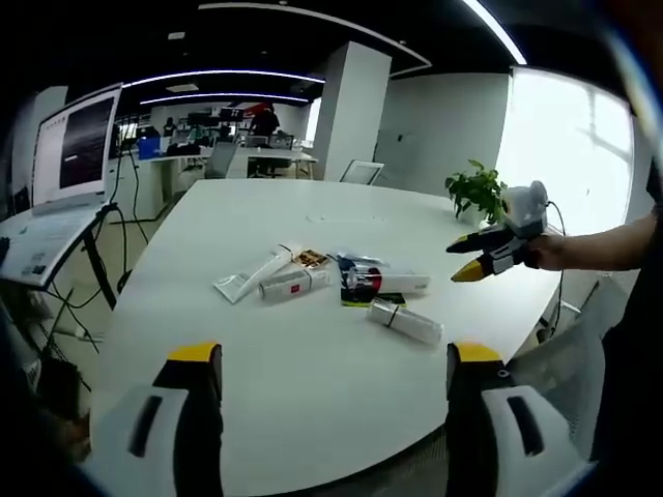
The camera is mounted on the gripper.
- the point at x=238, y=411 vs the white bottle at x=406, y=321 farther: The white bottle at x=406, y=321.
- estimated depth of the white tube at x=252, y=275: 34.5 centimetres.
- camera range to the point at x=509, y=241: 27.8 centimetres.
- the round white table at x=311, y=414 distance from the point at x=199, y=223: 54.5 centimetres.
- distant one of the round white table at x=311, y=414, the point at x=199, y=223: The point at x=199, y=223.
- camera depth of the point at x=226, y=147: 178.5 centimetres.
